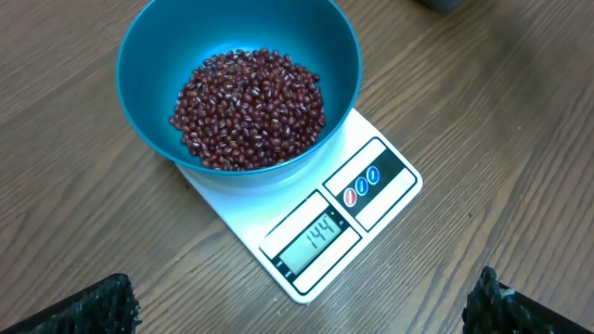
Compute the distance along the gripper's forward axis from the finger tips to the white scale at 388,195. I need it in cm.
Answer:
19.3 centimetres.
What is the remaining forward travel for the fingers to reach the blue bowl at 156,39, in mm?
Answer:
212 millimetres.
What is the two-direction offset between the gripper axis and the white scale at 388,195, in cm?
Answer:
Right 6.9 centimetres, then down 8.1 centimetres.
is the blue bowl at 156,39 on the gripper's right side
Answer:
No.
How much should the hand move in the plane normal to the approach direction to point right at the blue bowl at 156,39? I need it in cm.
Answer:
Left 11.5 centimetres, then up 4.4 centimetres.
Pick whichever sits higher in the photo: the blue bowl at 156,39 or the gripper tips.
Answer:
The blue bowl at 156,39.
